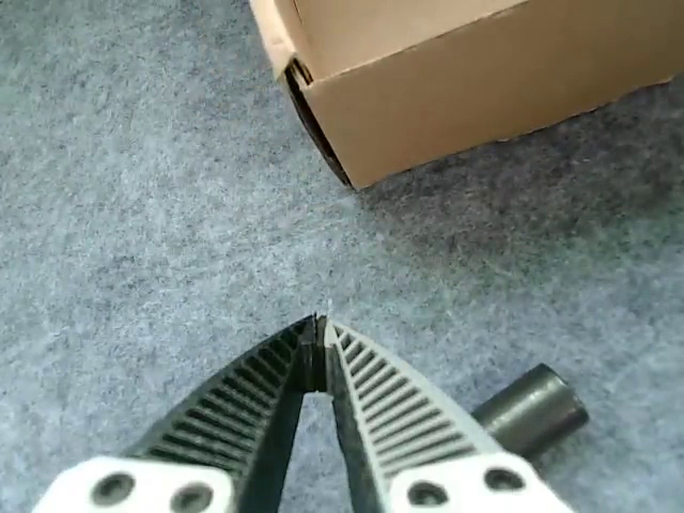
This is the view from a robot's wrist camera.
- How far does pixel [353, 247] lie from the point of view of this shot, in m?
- 0.16 m.
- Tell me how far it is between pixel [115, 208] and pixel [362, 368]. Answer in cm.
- 13 cm.
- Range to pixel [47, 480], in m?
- 0.16 m.
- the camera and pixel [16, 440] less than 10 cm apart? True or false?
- False.
